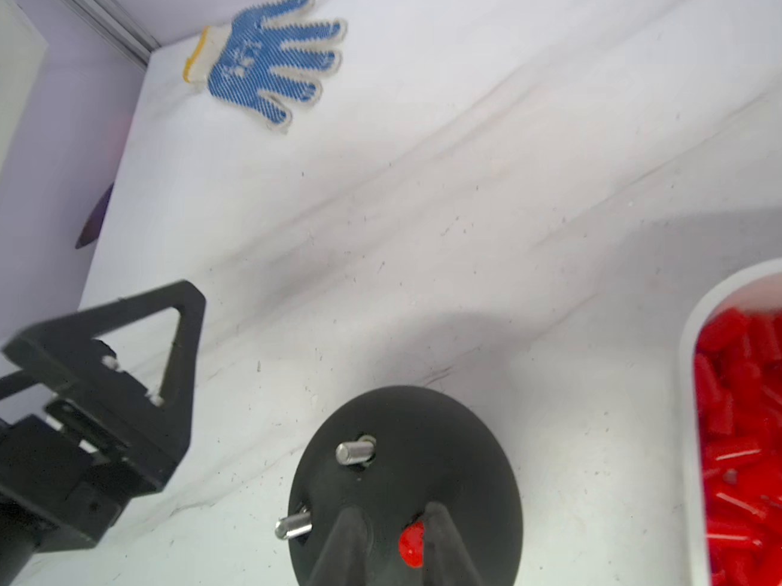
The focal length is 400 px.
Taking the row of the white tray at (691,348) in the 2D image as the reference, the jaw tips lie below it.
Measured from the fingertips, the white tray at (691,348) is 6.3 in away.
